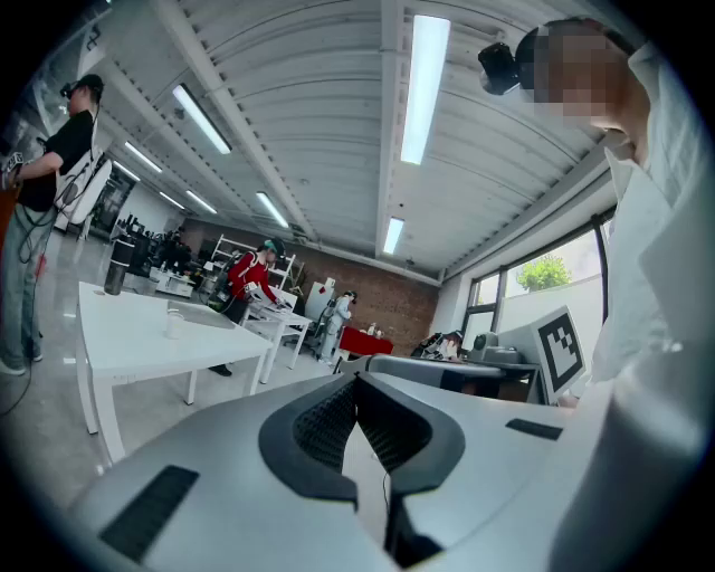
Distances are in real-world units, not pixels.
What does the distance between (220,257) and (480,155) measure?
22.582 feet

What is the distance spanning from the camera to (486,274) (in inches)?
113.11

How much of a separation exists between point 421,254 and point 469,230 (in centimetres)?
143.6

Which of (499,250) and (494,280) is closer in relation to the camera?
(499,250)

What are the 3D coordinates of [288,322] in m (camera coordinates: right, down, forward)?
(-0.770, 0.397, 1.817)

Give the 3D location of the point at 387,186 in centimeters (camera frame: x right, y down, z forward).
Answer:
(39.0, -130.6, 196.6)

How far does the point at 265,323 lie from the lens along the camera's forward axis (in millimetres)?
2027

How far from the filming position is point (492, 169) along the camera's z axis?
51.57 inches

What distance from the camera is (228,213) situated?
4745 mm

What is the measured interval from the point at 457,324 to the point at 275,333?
10.766ft

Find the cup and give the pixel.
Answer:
[172, 323]

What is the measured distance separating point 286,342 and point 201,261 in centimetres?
460.1

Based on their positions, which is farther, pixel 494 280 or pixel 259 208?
pixel 259 208

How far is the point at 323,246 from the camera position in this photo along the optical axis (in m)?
4.584

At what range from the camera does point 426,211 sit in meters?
2.448

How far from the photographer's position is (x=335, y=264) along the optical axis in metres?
4.805

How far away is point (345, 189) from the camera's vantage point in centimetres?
258.8

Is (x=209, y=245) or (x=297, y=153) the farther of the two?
(x=209, y=245)
